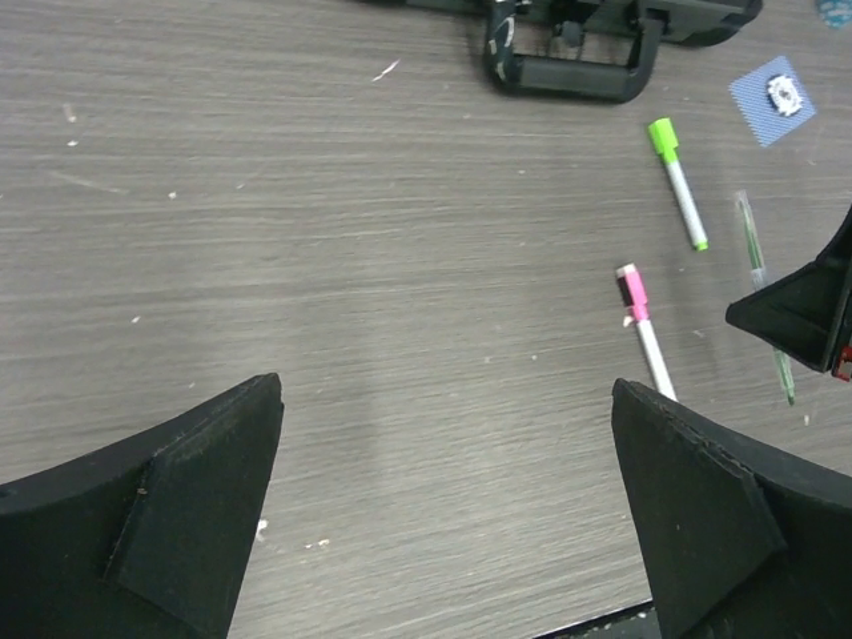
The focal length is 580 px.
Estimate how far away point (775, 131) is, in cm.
50.6
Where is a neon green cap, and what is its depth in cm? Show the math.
Position in the image: (660, 129)
Edge pixels: (657, 120), (671, 161)
Apparent size = sqrt((671 - 657)**2 + (161 - 120)**2) = 43 px
Actual size ~ 3.4 cm
Depth = focal length * actual size / apparent size = 580 * 3.4 / 43 = 45.9 cm
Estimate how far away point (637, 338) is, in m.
0.42
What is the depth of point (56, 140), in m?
0.30
